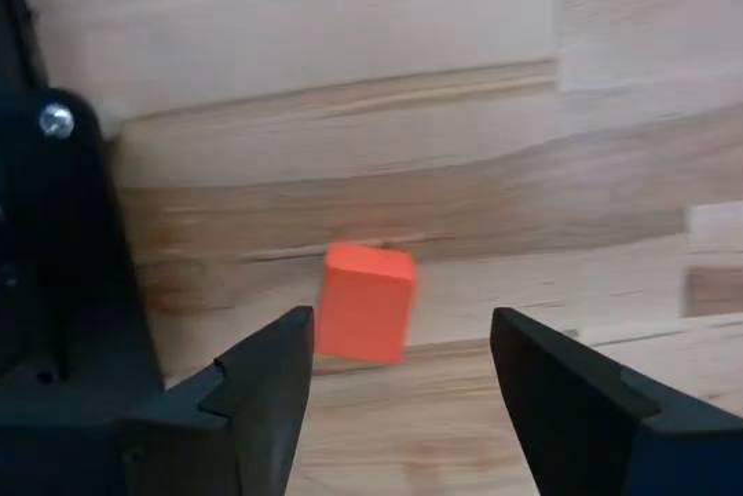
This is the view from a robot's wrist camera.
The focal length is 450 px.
Question: How far in front of the tool tip does the small orange-coral block at x=366, y=302 sit along the approach axis, ignoring sideways offset? A rough figure will do.
Answer: 0.03 m

Question: Does the direction the gripper faces take it within 0.027 m of the small orange-coral block at x=366, y=302? Write 1 for yes and 0 for no.
Answer: 1

